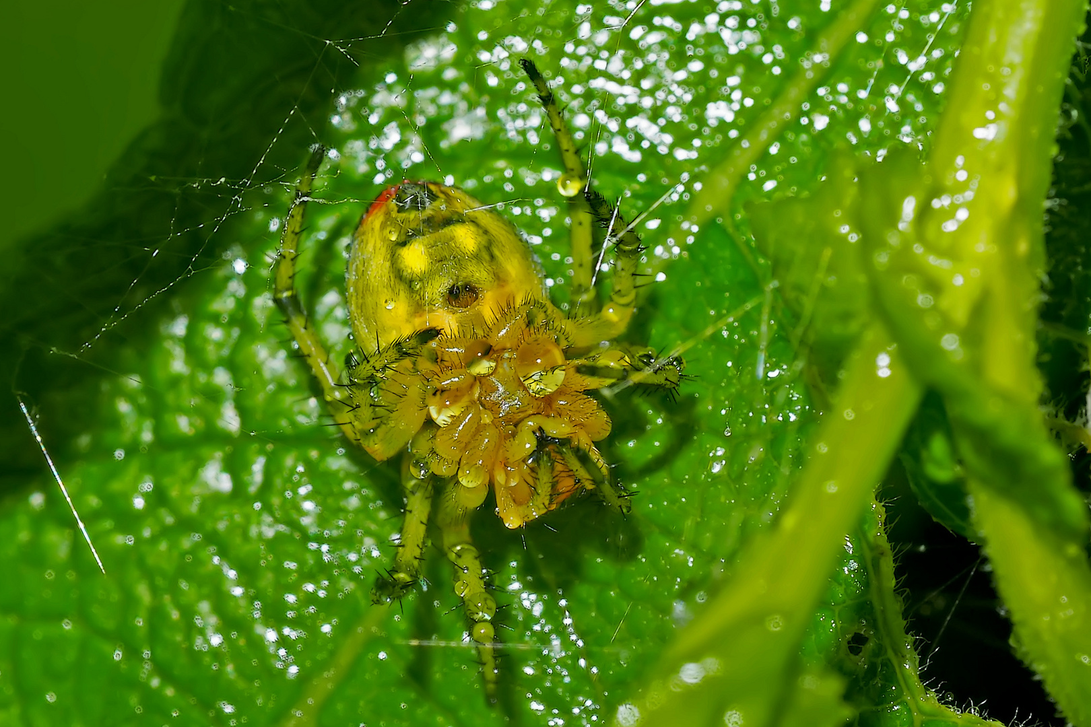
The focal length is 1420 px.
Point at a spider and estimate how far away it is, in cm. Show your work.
Pixel: (473, 361)
Edge pixels: (491, 697), (522, 64)
Apparent span = √((522 - 491)² + (697 - 64)²) = 634 px
True span ≈ 1.1 cm
Distance = focal length · true span / apparent span = 1420 · 1.1 / 634 = 2.5 cm
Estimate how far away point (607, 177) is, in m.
0.025
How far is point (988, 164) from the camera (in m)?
0.018
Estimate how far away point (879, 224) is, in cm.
1.8
